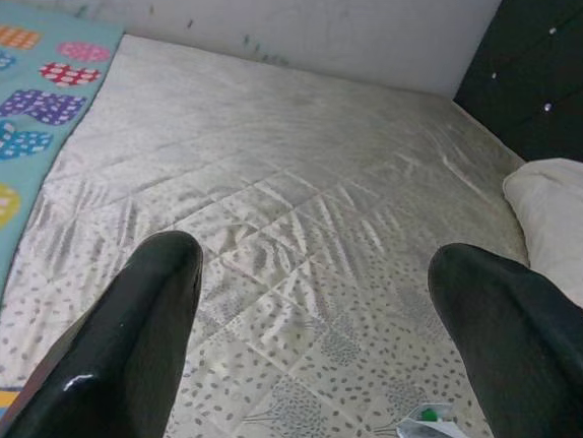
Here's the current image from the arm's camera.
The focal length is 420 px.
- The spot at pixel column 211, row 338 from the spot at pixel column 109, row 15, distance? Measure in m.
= 1.164
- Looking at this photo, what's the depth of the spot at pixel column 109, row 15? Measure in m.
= 1.258
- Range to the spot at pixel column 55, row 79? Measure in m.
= 0.912
